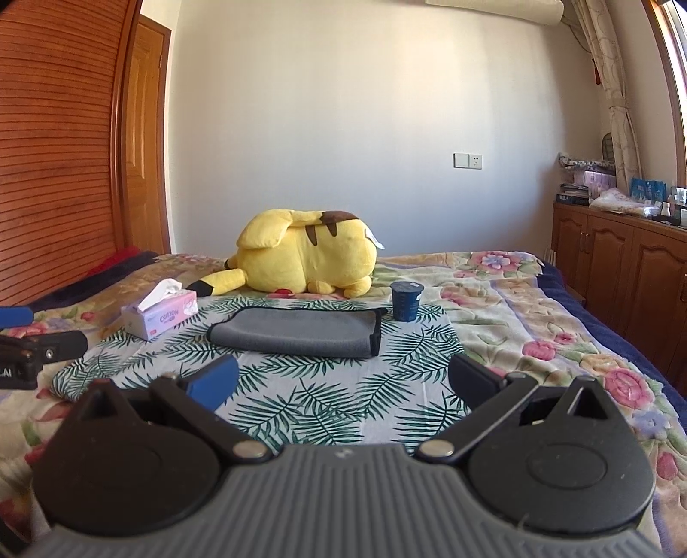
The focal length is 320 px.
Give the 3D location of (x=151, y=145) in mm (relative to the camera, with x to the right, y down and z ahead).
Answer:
(-1234, -870, 1618)

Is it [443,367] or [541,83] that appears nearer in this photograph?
[443,367]

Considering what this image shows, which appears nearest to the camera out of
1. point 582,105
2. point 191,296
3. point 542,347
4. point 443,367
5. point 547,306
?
point 443,367

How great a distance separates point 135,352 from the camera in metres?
0.466

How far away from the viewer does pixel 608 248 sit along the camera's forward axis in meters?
1.071

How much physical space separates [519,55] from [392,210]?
131.8 centimetres

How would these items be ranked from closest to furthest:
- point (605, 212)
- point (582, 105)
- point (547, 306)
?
point (547, 306)
point (605, 212)
point (582, 105)

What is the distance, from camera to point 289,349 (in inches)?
19.26

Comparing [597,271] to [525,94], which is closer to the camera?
[597,271]

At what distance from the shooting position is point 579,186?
1.332m

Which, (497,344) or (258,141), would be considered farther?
(258,141)

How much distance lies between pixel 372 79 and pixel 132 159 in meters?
1.473

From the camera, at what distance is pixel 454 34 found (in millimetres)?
1368

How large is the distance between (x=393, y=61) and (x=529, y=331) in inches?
64.32

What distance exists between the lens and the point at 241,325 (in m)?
0.560

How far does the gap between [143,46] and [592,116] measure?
289.9 centimetres

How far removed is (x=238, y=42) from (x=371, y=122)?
105.1cm

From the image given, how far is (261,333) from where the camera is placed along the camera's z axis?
1.705 ft

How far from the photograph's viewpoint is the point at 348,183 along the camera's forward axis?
1.729 meters

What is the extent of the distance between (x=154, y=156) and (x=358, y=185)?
4.350ft

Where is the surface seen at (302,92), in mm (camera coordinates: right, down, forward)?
(-247, -1096, 1593)

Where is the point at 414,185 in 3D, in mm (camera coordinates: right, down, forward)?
(387, -539, 1684)

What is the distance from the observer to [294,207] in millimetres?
1805
